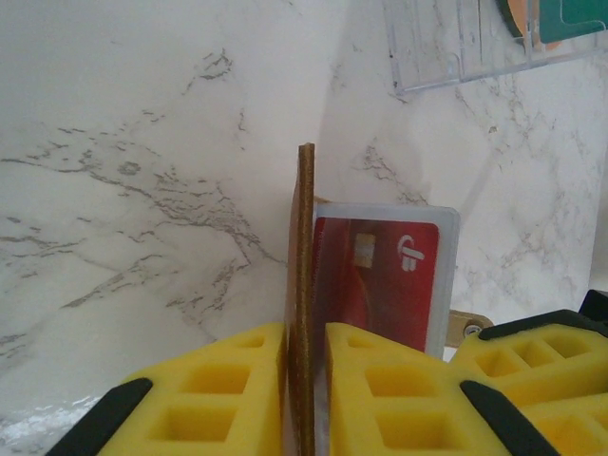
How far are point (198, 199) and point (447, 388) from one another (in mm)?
91

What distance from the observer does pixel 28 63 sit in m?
0.089

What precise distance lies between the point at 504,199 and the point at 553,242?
6.30 inches

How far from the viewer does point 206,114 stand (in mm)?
121

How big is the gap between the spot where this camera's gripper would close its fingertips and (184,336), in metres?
0.050

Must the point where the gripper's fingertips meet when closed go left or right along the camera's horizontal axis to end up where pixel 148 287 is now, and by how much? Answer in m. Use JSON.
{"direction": "left", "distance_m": 0.048}

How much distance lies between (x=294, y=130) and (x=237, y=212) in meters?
0.041

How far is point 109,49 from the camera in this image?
10.0 centimetres

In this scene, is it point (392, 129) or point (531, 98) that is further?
point (531, 98)

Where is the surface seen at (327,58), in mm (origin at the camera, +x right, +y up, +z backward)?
(10, 70, -155)

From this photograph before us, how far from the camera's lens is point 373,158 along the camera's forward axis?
181 mm

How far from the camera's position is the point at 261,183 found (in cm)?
13.8

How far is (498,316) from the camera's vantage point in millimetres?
313

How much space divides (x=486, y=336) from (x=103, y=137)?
0.134 meters

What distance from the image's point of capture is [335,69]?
0.521ft

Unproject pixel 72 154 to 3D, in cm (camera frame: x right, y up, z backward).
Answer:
(-6.1, 1.9, -9.7)

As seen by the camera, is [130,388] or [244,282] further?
[244,282]

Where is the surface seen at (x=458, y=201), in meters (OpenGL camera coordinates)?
(0.103, 0.016, -0.245)

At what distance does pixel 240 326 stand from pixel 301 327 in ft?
0.217

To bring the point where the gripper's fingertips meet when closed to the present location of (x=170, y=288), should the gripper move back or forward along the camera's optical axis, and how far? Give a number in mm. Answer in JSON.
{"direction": "forward", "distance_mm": 23}

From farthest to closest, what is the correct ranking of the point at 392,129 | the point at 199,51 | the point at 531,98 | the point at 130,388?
the point at 531,98 > the point at 392,129 > the point at 199,51 > the point at 130,388

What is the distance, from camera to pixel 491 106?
266mm

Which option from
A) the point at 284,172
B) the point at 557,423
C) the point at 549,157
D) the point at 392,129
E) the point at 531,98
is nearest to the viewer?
the point at 557,423

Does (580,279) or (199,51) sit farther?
(580,279)

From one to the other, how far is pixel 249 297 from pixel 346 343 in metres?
0.068

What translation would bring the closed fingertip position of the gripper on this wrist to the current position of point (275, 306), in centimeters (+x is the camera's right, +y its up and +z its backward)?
(-1.2, -0.2, -5.3)

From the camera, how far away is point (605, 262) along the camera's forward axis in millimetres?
584
